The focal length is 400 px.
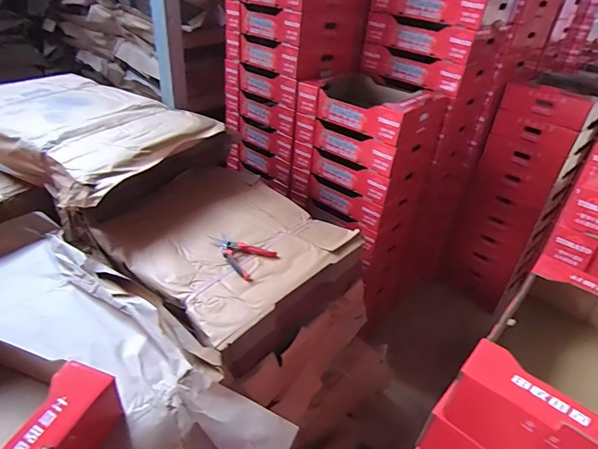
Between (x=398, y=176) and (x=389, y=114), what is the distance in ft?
0.707

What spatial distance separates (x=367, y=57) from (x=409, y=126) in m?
0.447

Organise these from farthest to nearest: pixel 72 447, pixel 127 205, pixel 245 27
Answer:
1. pixel 245 27
2. pixel 127 205
3. pixel 72 447

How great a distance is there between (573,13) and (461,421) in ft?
5.932

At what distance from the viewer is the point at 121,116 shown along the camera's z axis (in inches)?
49.24

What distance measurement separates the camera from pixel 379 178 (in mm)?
1240

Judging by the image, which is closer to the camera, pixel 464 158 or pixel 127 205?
pixel 127 205

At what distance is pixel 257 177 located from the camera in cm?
136.7

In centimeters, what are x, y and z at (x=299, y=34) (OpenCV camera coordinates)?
(0.2, -61.6, 128.9)

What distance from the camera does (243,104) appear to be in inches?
63.42

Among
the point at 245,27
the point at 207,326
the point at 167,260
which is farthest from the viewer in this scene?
the point at 245,27

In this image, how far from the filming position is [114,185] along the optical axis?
38.76 inches

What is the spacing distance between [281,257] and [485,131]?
111.0cm

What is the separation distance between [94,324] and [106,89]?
0.971 m

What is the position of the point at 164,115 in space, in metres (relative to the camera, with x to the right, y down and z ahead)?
(-0.438, -0.353, 1.284)

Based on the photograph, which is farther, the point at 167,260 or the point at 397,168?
the point at 397,168

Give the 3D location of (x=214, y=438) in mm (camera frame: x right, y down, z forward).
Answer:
(-140, 353, 653)

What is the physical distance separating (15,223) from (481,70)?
4.887ft

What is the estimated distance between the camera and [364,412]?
134.8 cm

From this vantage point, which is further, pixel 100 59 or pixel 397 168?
pixel 100 59

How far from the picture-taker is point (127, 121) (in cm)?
124.4

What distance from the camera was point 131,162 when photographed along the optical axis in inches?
41.64

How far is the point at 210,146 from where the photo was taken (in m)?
1.286
